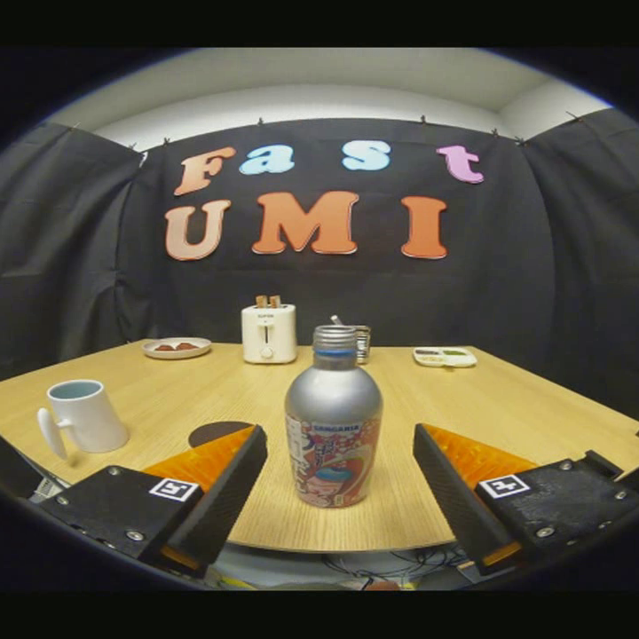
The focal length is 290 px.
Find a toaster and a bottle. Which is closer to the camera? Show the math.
Toaster: at (268, 334), depth ≈ 72.2 cm
Bottle: at (334, 418), depth ≈ 17.7 cm
Comparison: 17.7 < 72.2
Closer: bottle
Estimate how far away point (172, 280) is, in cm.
107.0
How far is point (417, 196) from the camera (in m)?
0.943
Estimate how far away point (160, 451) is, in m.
0.265
